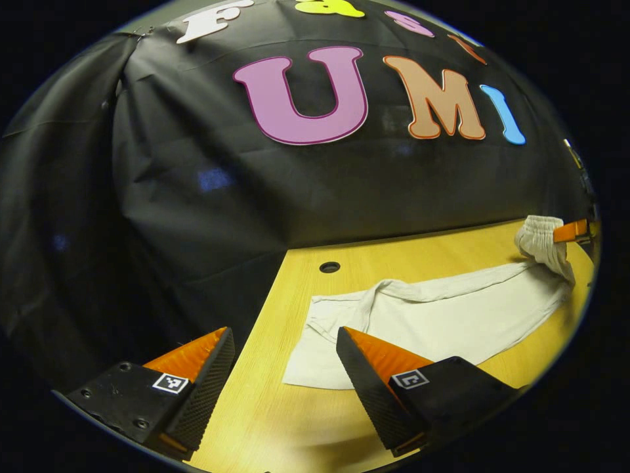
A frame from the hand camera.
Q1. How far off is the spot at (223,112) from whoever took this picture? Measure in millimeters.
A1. About 380 mm

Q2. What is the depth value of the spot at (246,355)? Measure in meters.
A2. About 0.276 m

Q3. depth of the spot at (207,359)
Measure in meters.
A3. About 0.086 m

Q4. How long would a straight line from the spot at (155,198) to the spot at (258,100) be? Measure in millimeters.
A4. About 387 mm

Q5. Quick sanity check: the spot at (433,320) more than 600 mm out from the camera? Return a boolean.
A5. False

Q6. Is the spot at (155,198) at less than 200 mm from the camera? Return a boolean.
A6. False

